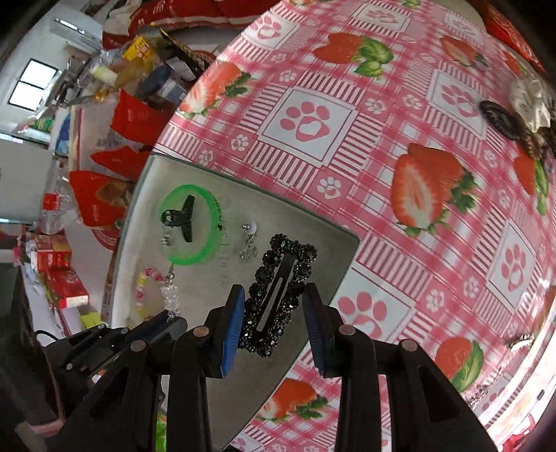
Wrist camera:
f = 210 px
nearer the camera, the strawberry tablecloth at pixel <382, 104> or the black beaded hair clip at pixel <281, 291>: The black beaded hair clip.
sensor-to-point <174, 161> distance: 18 cm.
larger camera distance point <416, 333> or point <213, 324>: Point <416, 333>.
